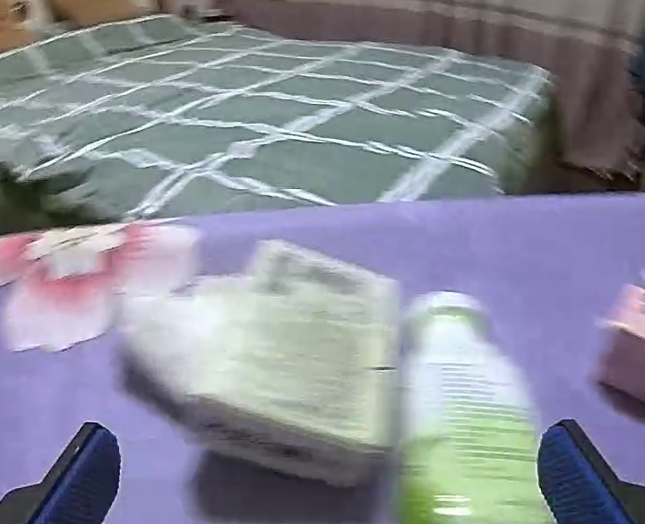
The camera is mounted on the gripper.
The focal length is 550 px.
Operator: Estimate how far from the lens the green-and-white bottle near [462, 446] is. Give it in centimetres.
Robot: 16.5 cm
Operator: Distance of the green checked bed near [236, 124] from the lens? Give it in centimetres.
Robot: 117.5 cm
Operator: What depth would a depth sensor at the camera report for the spot at pixel [211, 102]? Give it in centimetres.
Robot: 134.4 cm
Operator: Has the spot at pixel [488, 38] got more than 200 cm of space between it and the camera?
Robot: Yes
Operator: Can you tell if the spot at pixel [327, 222] is closer to the camera than the spot at pixel [375, 459]?
Robot: No
Operator: How far away from the viewer does the spot at pixel [74, 187] sit? Give it in centimetres.
Robot: 90.4 cm
Operator: how far between the green checked bed near [236, 124] and the spot at pixel [74, 187]
Give it in centimetres.
Robot: 40.6 cm
